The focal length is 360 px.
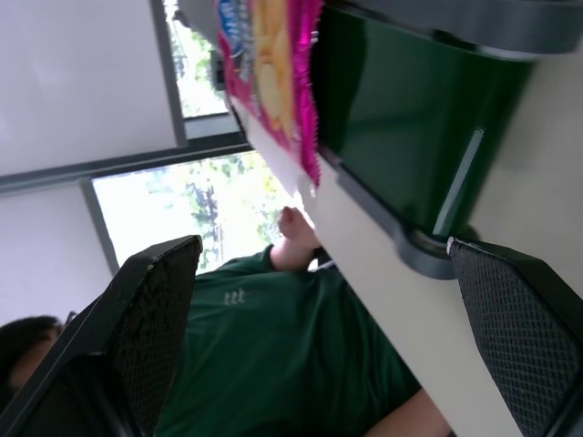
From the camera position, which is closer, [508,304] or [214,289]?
[508,304]

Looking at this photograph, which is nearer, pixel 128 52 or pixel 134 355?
pixel 134 355

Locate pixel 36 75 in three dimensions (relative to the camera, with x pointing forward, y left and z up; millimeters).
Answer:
(796, 573, 325)

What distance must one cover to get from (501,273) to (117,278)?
80 millimetres

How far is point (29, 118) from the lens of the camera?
835mm

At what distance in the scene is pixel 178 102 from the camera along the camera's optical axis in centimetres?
95.0

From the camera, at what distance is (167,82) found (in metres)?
0.908

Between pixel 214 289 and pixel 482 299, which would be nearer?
pixel 482 299

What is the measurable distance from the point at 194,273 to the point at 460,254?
0.073 m

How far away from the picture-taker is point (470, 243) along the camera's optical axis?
0.311 feet

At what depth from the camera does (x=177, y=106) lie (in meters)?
0.955

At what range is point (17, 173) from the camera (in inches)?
34.91

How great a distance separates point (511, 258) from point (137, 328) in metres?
0.077

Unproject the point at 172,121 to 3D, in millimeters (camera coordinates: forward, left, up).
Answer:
(977, 326, 268)

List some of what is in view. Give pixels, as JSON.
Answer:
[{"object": "pink bag", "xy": [265, 73]}, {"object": "green shirt", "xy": [272, 365]}]

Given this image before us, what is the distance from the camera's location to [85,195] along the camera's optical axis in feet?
3.153

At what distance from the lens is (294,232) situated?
0.781m
